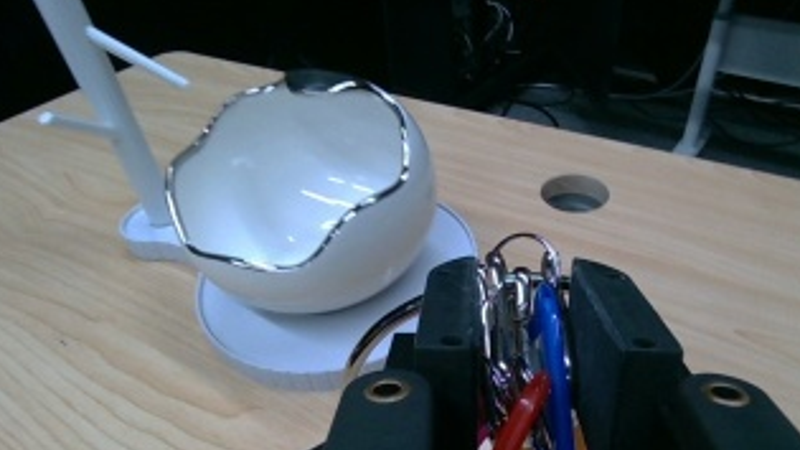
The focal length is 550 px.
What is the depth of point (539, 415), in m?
0.091
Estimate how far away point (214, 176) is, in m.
0.299
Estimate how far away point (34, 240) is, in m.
0.395
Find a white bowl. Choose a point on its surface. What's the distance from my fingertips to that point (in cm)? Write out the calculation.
Where the fingertips would meet: at (522, 319), depth ≈ 11.2 cm
White bowl: at (303, 179), depth ≈ 28.8 cm
Forward = object depth − fingertip depth = 28.8 − 11.2 = 17.6 cm
Right of the fingertips ≈ -10.0 cm
Down from the fingertips ≈ -6.3 cm
Distance = √(forward² + right² + down²) = √(17.6² + (-10.0)² + (-6.3)²) = 21.2 cm
